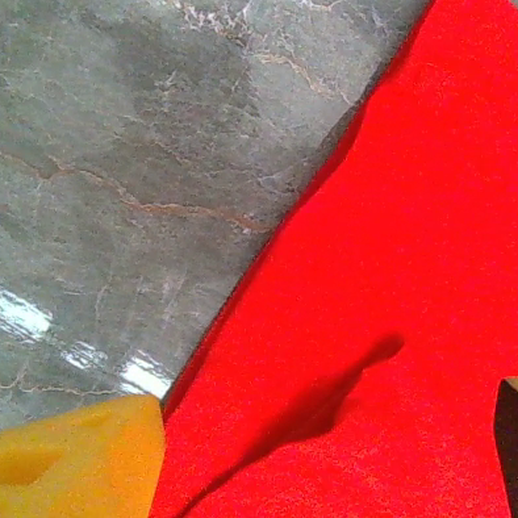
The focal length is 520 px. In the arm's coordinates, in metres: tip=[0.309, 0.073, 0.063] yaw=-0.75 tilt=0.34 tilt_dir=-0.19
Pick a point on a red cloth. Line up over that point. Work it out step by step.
Red cloth: pixel (498, 222)
Going straight down, the gripper lands at: (275, 296)
Offset right in the picture ~ 0.067 m
Offset up in the picture ~ 0.015 m
Picture right, in the arm's axes = (cos(yaw), sin(yaw)) = (cos(-0.75), sin(-0.75)) = (0.732, -0.682)
Picture up, in the arm's axes = (-sin(yaw), cos(yaw)) = (0.682, 0.732)
Move = offset right * picture right + offset up * picture up = 0.067 * (0.732, -0.682) + 0.015 * (0.682, 0.732) = (0.059, -0.035) m
Target = tip + move = (0.309, 0.073) + (0.059, -0.035) = (0.368, 0.038) m
Length of the move = sqrt(0.059**2 + (-0.035)**2) = 0.069 m
Lined up before moving (within 0.02 m)? 0.069 >= 0.02, so no
